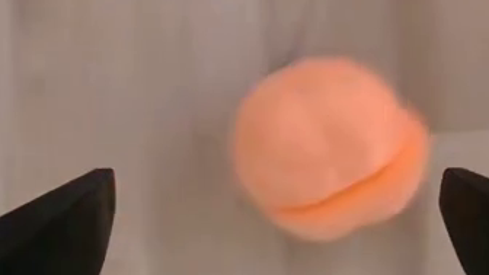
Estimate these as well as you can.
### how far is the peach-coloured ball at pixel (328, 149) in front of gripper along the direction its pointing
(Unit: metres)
0.037 metres

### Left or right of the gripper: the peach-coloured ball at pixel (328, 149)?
right

